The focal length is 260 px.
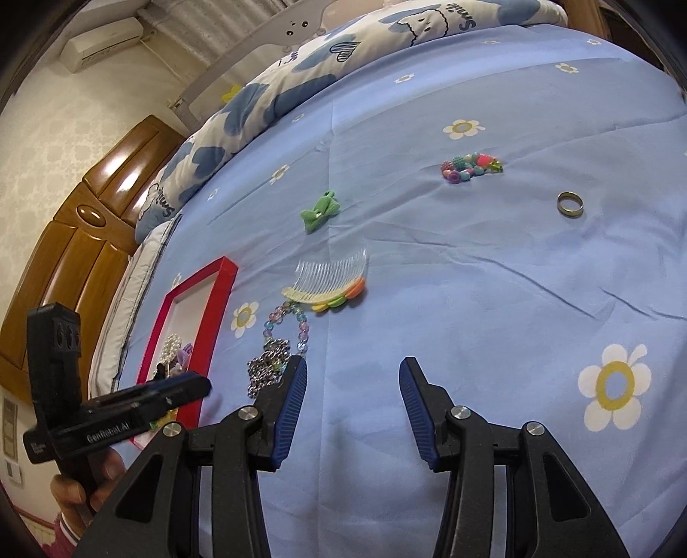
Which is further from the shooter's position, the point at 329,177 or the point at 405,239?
the point at 329,177

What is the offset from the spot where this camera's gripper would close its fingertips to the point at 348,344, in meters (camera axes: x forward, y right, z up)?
(0.059, -0.002, 0.000)

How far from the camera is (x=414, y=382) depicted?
0.318 ft

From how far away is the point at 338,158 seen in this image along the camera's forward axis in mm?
349

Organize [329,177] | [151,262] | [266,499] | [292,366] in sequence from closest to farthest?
1. [292,366]
2. [266,499]
3. [329,177]
4. [151,262]

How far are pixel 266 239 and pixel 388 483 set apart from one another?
0.316 meters

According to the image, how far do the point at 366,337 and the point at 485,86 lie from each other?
40.7 centimetres

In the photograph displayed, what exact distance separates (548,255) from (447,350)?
9.4cm

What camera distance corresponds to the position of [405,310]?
0.585 ft

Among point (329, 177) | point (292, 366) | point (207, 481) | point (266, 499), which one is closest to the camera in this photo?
point (292, 366)

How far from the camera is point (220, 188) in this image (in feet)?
2.117

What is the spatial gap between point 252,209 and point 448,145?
332 millimetres

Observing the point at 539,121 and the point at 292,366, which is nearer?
the point at 292,366

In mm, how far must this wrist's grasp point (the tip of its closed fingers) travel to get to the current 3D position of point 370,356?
46

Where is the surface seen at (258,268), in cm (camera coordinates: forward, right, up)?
(31.4, -11.2, 3.2)

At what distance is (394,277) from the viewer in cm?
19.8

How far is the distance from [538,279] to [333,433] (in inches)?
6.43

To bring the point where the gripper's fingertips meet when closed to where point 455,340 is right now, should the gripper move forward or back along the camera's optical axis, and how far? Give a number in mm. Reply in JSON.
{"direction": "forward", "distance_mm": 19}

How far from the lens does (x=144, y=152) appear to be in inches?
40.75

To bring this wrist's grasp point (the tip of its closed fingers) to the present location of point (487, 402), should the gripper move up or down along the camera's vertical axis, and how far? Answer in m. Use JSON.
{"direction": "down", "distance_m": 0.021}

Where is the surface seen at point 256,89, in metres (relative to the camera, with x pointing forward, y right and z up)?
(0.658, -0.314, 0.697)

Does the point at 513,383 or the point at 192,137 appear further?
the point at 192,137

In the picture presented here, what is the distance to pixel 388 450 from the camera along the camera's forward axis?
0.131m

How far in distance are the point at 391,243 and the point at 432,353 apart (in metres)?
0.104

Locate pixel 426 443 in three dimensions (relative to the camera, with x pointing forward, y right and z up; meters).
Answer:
(0.074, 0.025, -0.048)

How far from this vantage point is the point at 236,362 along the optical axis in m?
0.246

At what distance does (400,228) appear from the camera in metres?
0.221
